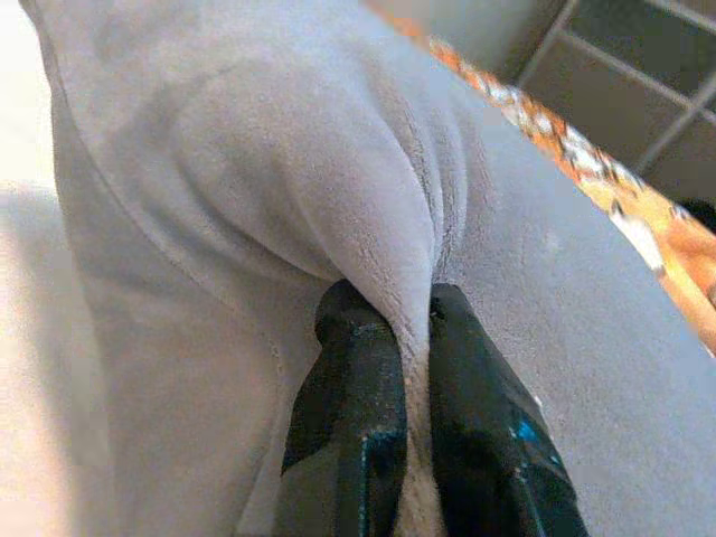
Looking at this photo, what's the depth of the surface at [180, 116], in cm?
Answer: It's 11.7 cm away.
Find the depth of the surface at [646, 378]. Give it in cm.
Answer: I'd say 10.5 cm.
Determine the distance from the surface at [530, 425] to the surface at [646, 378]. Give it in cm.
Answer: Roughly 6.2 cm.
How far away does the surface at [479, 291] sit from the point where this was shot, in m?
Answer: Depth: 0.111 m.
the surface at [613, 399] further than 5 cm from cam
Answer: Yes.
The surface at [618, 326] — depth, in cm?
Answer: The depth is 11.2 cm.
